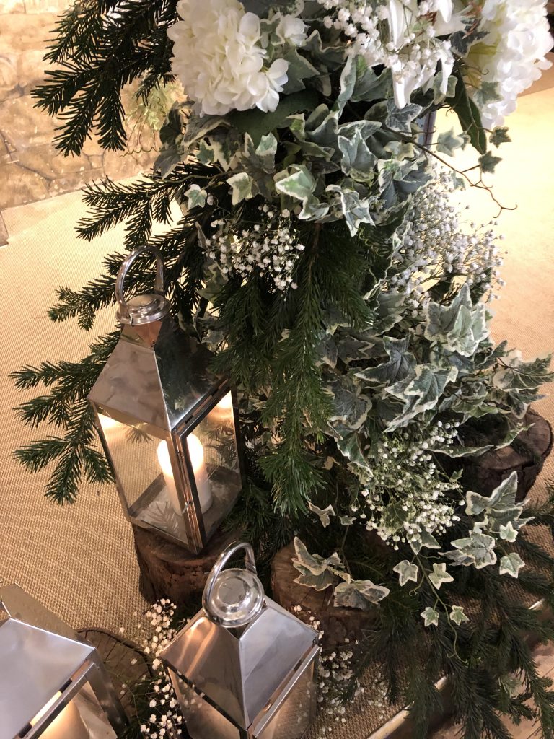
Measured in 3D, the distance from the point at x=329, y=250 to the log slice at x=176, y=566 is 0.515 m.
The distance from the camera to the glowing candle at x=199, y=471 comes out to 1.120 m.
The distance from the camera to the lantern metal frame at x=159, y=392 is 0.998 m.
